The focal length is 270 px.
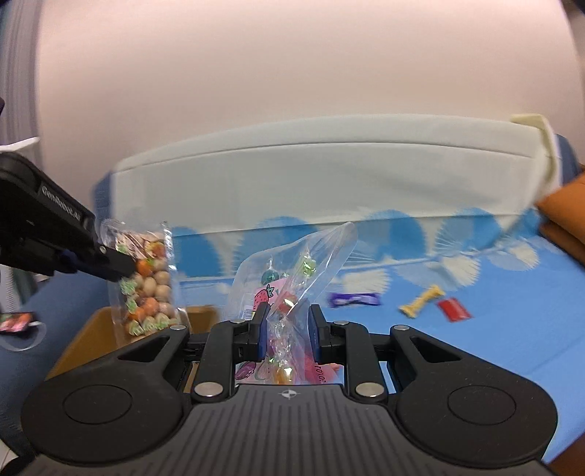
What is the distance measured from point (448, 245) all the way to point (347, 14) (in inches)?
32.00

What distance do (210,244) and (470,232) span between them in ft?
2.570

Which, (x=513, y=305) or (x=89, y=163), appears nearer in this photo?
(x=513, y=305)

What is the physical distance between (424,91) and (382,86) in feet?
0.511

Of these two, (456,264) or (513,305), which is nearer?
(513,305)

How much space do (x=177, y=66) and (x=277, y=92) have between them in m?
0.352

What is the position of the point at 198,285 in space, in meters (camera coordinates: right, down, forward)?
(-0.265, 0.116, 0.750)

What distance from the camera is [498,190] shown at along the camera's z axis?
0.690 meters

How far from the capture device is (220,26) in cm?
64.6

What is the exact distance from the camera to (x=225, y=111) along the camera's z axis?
765 millimetres

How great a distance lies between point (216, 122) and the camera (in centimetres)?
77.9

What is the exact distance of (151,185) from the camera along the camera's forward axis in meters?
0.694

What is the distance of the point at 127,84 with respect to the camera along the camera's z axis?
2.309ft

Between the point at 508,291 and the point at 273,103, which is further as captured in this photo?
the point at 273,103

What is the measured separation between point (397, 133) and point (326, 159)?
222 mm

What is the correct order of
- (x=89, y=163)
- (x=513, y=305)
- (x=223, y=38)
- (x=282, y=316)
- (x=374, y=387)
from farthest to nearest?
1. (x=89, y=163)
2. (x=223, y=38)
3. (x=513, y=305)
4. (x=282, y=316)
5. (x=374, y=387)

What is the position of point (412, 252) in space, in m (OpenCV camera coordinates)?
(0.356, 0.020, 0.743)

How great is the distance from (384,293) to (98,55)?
1.265m

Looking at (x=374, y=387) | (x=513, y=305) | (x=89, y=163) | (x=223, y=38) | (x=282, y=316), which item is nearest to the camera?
(x=374, y=387)

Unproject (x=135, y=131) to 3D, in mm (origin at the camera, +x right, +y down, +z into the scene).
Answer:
(-540, -394, 777)

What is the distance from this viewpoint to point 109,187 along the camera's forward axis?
2.247 ft

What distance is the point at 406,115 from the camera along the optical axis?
0.670 meters

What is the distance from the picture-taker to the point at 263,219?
72.4 centimetres
